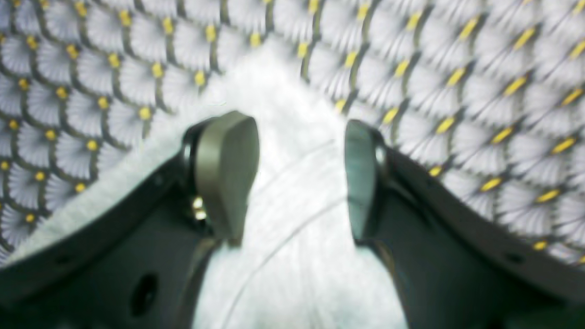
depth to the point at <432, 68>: 14.9 centimetres
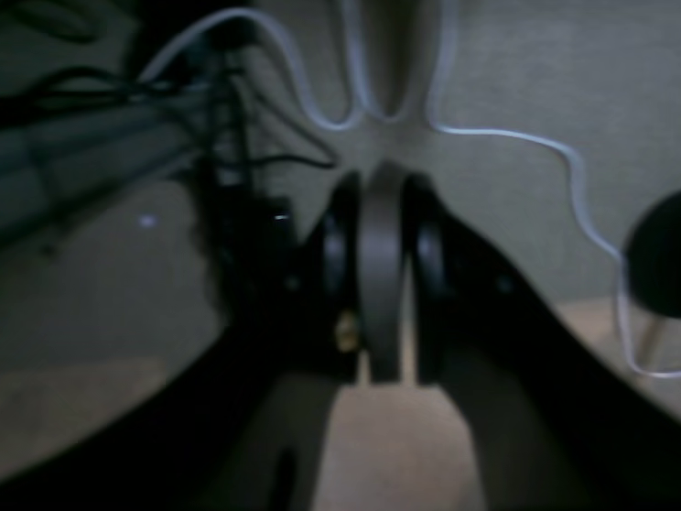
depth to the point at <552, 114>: 32.1 centimetres
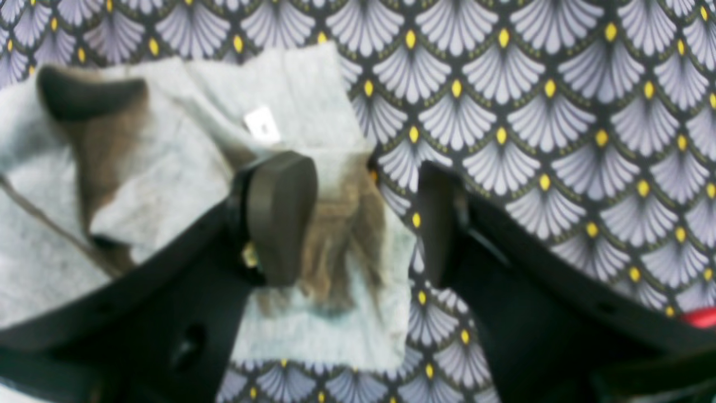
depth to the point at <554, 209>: 14.0 centimetres
